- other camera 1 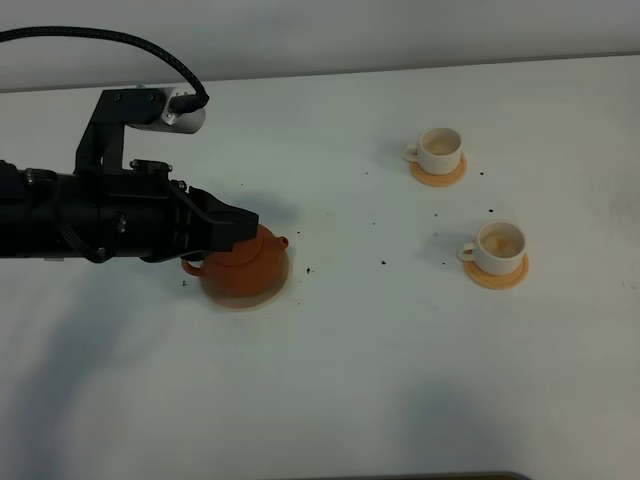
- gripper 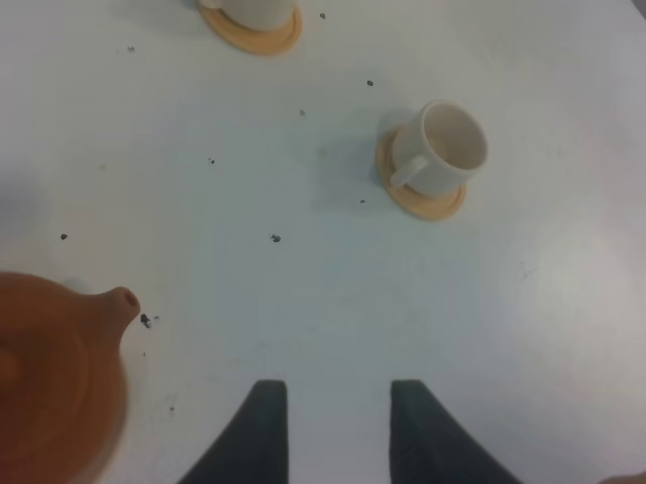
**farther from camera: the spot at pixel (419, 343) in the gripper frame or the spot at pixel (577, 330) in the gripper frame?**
Out of the spot at pixel (419, 343) in the gripper frame and the spot at pixel (577, 330) in the gripper frame, the one further from the camera is the spot at pixel (577, 330) in the gripper frame.

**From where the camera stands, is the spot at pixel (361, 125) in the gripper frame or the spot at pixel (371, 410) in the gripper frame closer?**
Of the spot at pixel (361, 125) in the gripper frame and the spot at pixel (371, 410) in the gripper frame, the shallower in depth is the spot at pixel (371, 410) in the gripper frame.

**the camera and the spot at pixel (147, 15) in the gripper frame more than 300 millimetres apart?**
Yes

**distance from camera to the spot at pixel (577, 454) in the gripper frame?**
The distance from the camera to the spot at pixel (577, 454) in the gripper frame is 402 millimetres.

